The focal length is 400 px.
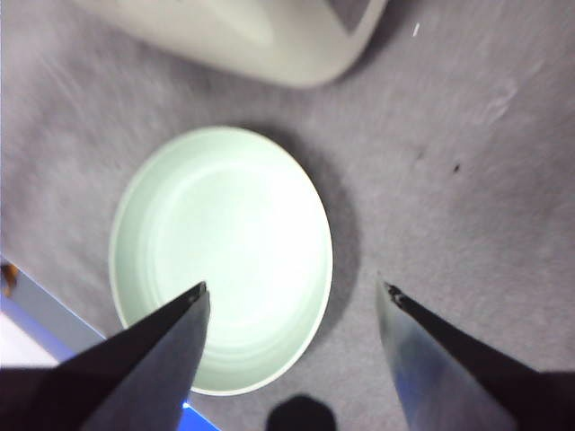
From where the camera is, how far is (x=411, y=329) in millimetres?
105

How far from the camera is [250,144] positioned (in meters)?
0.31

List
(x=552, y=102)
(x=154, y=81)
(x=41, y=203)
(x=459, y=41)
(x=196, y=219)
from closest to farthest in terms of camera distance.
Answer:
(x=552, y=102) → (x=459, y=41) → (x=196, y=219) → (x=154, y=81) → (x=41, y=203)

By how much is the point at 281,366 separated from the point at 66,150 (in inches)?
12.86

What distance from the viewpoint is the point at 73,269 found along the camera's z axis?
16.29 inches

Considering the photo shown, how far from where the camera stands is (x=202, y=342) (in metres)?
0.12

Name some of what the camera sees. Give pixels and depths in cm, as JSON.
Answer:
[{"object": "plate", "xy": [225, 225], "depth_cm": 33.1}]

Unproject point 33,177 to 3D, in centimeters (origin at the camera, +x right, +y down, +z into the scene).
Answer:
(-28.8, -4.1, 44.8)

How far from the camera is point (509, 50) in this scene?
0.842 feet

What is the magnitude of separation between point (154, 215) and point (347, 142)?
183mm

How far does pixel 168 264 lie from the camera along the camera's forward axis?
0.36 meters

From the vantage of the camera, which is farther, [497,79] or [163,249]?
[163,249]

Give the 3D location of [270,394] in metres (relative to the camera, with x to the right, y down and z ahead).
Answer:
(-0.018, 0.137, 0.309)

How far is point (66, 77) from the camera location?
17.25 inches

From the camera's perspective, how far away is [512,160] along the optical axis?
25.1cm

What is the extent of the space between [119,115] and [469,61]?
31.7 cm

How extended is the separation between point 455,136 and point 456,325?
0.12 meters

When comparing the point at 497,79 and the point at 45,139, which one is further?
the point at 45,139
